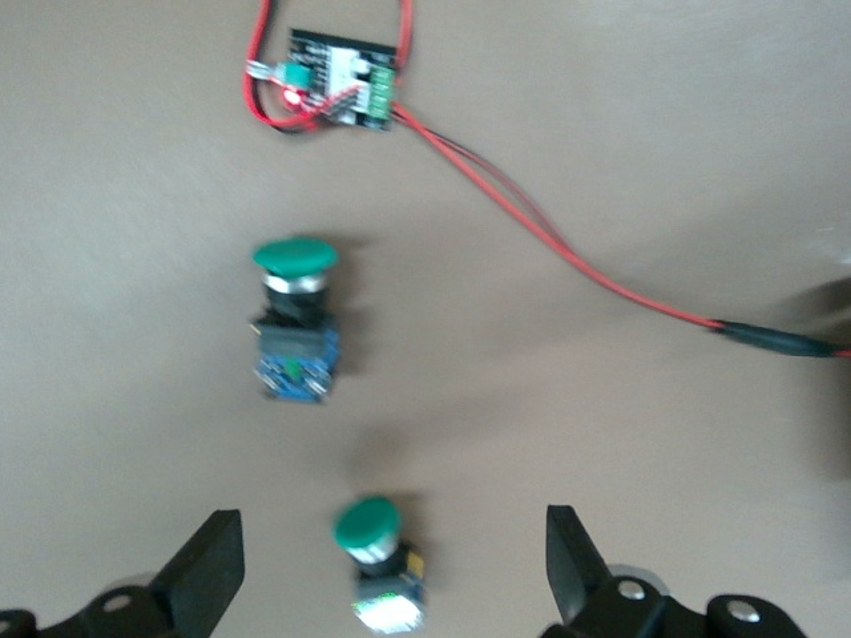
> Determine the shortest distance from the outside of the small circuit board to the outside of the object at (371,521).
approx. 0.206 m
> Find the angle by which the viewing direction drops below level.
approx. 70 degrees
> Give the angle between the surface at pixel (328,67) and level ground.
approx. 3 degrees
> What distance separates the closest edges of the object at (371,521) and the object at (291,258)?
approx. 0.143 m
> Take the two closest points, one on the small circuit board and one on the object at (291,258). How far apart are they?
approx. 0.056 m
